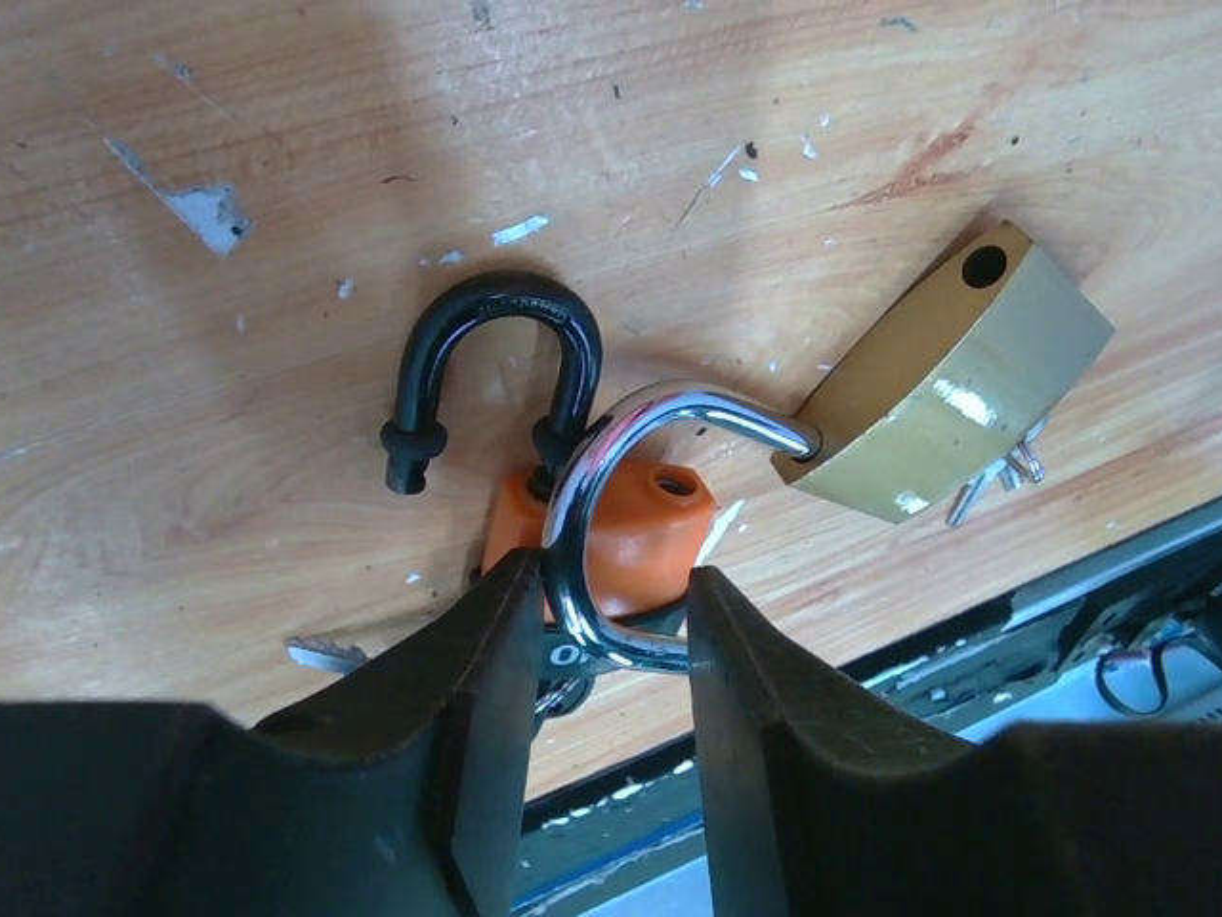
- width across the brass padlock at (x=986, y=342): 6cm
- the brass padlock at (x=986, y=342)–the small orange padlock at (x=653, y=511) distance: 7cm
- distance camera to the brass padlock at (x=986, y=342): 16cm
